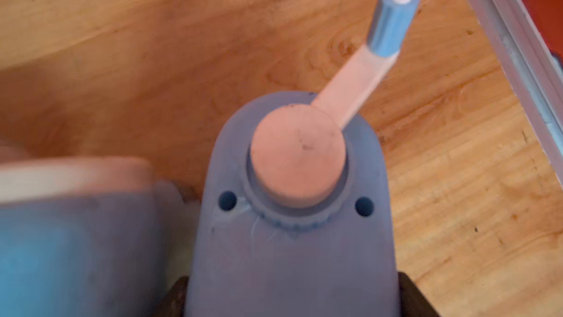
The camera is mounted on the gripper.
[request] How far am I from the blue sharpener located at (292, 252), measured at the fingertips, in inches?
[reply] 0.8 in.
